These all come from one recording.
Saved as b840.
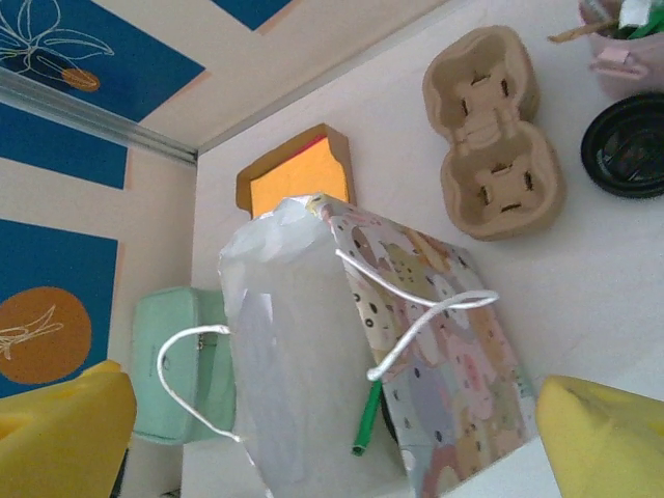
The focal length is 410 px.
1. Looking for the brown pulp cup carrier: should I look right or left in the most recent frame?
right
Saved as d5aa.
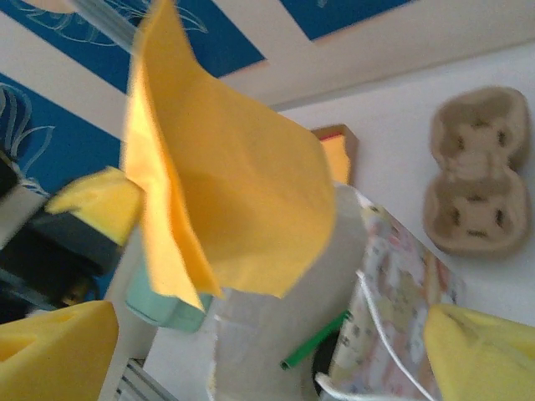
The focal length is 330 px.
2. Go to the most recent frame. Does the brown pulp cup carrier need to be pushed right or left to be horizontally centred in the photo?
left
